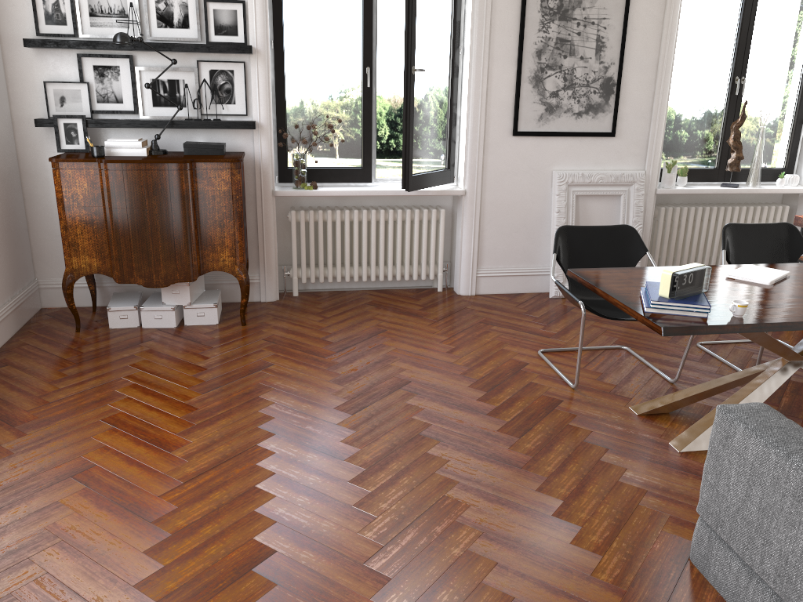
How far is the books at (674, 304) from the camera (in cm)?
321.9
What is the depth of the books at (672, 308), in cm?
323.6
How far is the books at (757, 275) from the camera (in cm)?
377.7
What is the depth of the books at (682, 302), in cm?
321.4
